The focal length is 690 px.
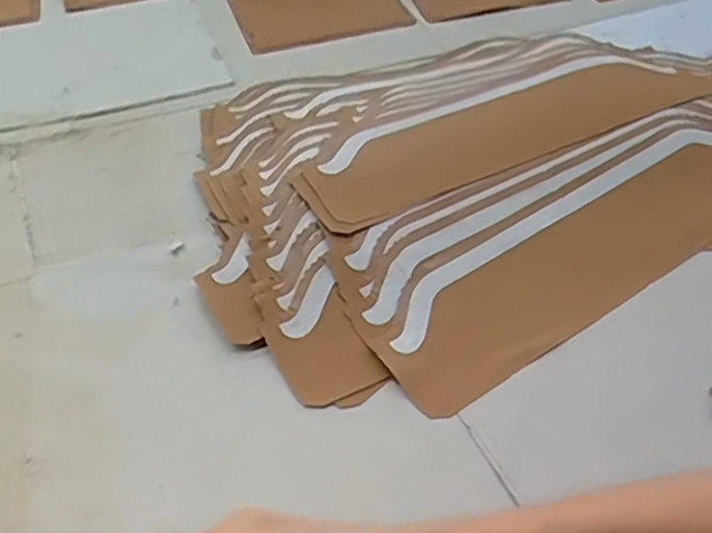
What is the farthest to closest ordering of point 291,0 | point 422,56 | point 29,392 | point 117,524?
point 291,0 > point 422,56 > point 29,392 > point 117,524

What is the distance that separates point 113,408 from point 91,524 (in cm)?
7.7

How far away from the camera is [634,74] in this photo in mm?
660

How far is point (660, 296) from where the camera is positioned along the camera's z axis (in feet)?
1.605

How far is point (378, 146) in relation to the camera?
0.578 m

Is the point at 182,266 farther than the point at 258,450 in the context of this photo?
Yes

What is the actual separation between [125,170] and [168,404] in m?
0.248

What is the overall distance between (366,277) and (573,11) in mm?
517

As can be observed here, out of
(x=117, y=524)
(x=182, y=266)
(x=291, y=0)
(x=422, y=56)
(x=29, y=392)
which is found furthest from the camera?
(x=291, y=0)

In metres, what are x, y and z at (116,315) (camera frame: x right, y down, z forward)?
(-0.166, 0.034, 0.507)

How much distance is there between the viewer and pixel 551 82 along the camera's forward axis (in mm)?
649

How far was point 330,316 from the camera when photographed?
1.581ft

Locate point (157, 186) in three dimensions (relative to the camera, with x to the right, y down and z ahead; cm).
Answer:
(-16.4, -6.7, 60.4)

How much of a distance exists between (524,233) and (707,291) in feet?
0.468

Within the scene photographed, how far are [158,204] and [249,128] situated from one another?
0.110m

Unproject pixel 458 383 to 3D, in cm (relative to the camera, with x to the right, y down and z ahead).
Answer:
(6.8, 7.7, 45.4)

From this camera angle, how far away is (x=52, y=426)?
0.450 meters

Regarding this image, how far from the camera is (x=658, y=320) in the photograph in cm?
47.8

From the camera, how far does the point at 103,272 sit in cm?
53.4

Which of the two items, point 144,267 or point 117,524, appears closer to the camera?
point 117,524

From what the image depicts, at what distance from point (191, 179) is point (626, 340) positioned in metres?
0.376

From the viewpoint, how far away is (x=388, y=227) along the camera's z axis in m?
0.521

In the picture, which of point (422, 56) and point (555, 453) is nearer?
point (555, 453)
